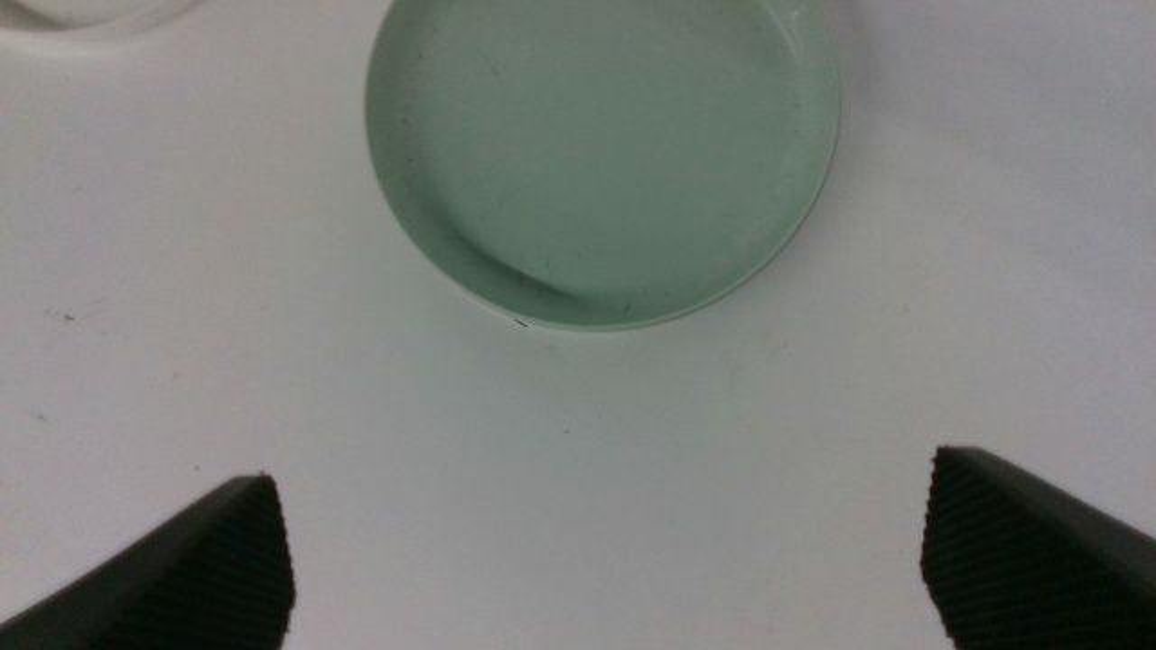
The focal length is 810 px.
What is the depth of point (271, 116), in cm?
34.1
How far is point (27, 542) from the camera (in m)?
0.314
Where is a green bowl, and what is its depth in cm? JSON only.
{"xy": [605, 154], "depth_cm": 32.7}
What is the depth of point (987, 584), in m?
0.103
